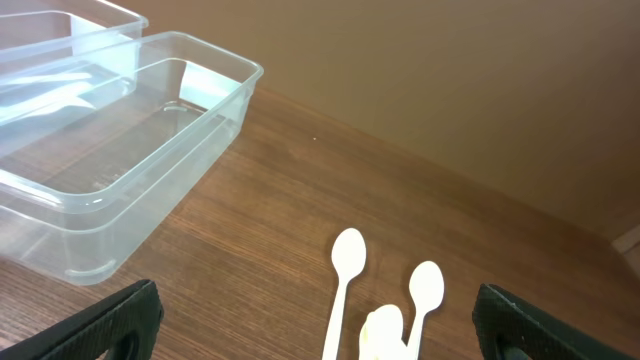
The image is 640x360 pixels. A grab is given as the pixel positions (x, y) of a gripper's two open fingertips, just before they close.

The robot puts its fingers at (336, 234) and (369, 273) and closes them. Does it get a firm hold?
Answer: Yes

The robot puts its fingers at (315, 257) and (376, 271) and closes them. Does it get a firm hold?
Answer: Yes

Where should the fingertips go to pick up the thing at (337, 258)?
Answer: [[325, 242], [365, 277]]

